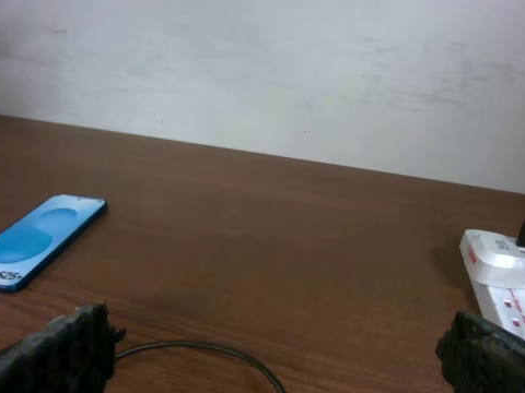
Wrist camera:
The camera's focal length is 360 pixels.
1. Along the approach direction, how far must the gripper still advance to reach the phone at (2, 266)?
Estimated 20.1 cm.
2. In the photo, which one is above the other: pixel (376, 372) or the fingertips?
In the photo, the fingertips are above pixel (376, 372).
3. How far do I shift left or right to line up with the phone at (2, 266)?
Probably 26.6 cm left.
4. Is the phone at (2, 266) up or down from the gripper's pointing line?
Move down.
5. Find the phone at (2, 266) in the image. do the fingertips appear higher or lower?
In the image, the fingertips appear lower than the phone at (2, 266).
